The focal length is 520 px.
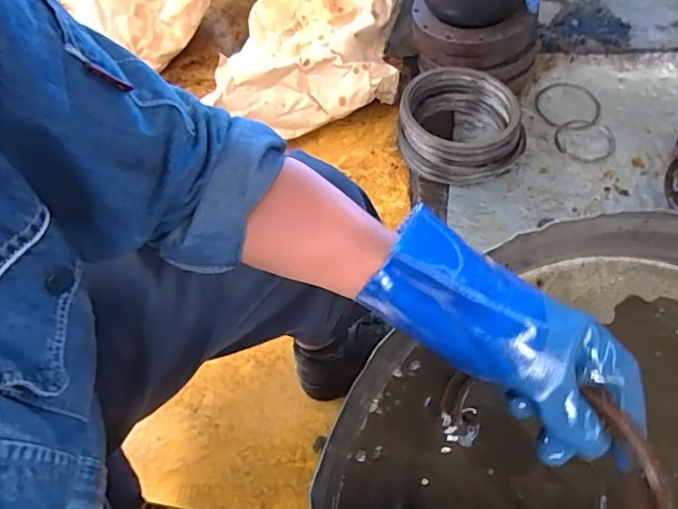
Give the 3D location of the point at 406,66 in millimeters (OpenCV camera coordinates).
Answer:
(154, -412, 1137)

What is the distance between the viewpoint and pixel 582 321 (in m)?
0.325

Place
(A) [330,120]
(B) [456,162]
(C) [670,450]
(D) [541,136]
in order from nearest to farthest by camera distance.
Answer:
(C) [670,450] < (B) [456,162] < (D) [541,136] < (A) [330,120]

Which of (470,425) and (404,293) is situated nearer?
(404,293)

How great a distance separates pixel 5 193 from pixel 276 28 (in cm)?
85.8

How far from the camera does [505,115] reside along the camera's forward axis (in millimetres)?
941

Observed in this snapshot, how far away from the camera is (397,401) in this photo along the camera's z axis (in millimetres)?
481

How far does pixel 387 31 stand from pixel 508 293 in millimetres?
994

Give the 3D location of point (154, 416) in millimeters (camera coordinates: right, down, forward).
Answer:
(-276, 248, 819)

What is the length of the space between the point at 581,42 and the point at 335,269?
3.246 feet

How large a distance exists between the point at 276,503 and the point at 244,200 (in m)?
0.541

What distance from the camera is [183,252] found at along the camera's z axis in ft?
1.211

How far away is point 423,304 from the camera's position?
338 mm

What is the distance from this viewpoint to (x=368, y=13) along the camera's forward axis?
1029 mm

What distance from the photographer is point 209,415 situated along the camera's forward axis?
0.813 m

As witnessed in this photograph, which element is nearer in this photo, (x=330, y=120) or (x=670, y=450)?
(x=670, y=450)

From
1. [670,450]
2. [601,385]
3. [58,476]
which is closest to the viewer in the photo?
[58,476]

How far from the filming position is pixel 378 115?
1.069 m

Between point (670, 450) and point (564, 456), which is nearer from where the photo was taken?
point (564, 456)

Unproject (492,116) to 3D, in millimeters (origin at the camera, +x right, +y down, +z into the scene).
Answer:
(299, -263, 970)

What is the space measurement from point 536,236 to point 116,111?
1.169ft

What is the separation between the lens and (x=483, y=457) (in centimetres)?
44.4

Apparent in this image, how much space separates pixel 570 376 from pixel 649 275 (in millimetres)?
260
